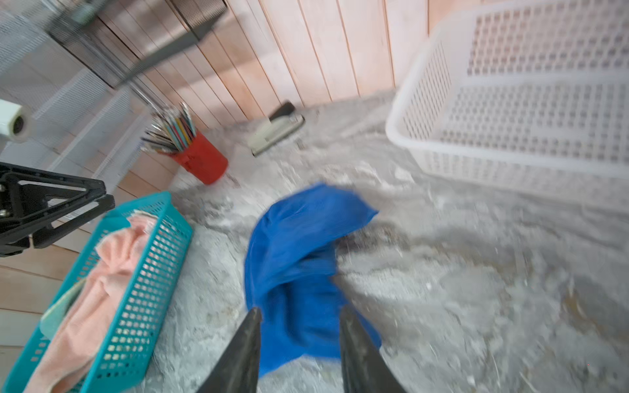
Prompt: The white basket @ (x=509, y=112) sits on which side of the fingers, left or right?
Response: right

Prompt: offset fingertips→the teal basket @ (x=123, y=356), gripper frame, all three axes
Response: left 11.1 in, then down 11.5 in, then forward 5.7 in

Prompt: In the camera on the hand, the white basket @ (x=509, y=112) is how much up or down from the gripper center line?
Response: up 1.6 in

Prompt: How far sideways must you move the gripper to be aligned with the blue towel @ (x=291, y=258)?
Response: left 0.4 in

Prompt: What is the depth value of the white basket @ (x=509, y=112)?
Response: 13.1 in

